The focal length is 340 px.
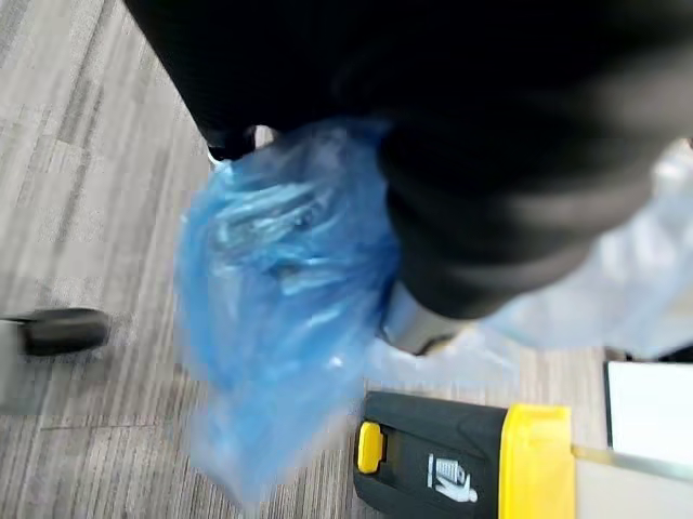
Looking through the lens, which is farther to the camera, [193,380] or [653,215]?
[193,380]

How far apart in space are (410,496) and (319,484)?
0.207 metres

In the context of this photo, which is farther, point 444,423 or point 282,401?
point 444,423

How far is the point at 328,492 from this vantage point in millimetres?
799

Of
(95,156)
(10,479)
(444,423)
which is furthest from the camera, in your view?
(444,423)

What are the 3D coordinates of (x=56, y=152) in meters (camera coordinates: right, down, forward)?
(-0.464, -0.198, 0.526)

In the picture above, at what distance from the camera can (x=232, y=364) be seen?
118 mm

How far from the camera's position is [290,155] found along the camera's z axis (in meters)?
0.102

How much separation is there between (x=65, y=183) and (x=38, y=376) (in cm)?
29.3

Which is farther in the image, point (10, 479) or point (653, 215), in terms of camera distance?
point (10, 479)

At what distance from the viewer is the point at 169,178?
618 millimetres

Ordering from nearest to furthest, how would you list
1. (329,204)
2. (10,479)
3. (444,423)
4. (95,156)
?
(329,204)
(10,479)
(95,156)
(444,423)

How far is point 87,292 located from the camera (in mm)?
527

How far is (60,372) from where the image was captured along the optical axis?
49.6cm

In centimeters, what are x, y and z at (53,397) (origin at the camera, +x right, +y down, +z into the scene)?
(-43.5, 17.1, 48.9)

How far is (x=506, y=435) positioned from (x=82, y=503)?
680 mm

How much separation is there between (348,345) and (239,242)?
50 millimetres

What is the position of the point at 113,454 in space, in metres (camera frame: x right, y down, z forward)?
(-0.377, 0.276, 0.531)

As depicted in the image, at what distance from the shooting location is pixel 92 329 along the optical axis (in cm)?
52.0

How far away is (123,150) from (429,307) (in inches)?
26.84

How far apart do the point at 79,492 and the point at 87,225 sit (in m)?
0.406

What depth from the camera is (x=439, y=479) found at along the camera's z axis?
0.700 m

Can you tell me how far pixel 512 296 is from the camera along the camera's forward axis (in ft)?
0.248
